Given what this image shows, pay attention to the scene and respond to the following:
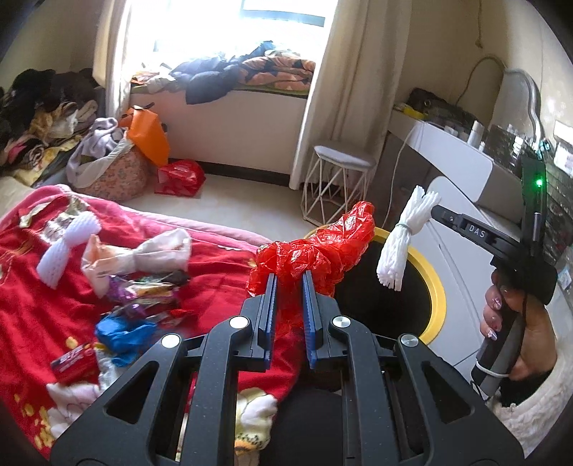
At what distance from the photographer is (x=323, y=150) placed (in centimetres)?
105.6

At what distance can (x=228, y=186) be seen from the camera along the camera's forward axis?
147.6 centimetres

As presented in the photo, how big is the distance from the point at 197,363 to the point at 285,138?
144.6cm

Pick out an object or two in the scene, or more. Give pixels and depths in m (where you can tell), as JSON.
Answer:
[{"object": "blue scrap", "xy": [121, 331], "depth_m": 0.159}, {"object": "red bedspread", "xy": [32, 308]}, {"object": "laundry basket", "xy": [114, 172], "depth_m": 0.988}, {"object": "white wire stool", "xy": [340, 186]}, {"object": "yellow-rimmed trash bin", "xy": [434, 290], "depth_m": 0.307}, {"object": "pale twisted bag", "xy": [143, 254], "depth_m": 0.248}]

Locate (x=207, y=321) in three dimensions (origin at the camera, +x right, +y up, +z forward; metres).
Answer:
(-0.093, -0.109, 0.232)

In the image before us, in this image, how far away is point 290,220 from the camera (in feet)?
4.200

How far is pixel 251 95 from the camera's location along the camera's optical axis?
3.926 feet

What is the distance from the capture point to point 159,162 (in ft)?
4.210

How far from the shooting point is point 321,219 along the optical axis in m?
1.284

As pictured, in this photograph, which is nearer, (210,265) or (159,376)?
(159,376)

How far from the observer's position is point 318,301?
0.295ft

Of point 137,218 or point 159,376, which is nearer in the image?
point 159,376

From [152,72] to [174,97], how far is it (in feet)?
1.401

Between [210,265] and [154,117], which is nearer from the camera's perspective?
[210,265]

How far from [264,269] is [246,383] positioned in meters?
0.154

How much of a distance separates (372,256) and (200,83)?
1.394m

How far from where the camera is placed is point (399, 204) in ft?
3.779

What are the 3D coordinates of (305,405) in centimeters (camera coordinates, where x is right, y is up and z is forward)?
(2.2, -19.6, 18.6)
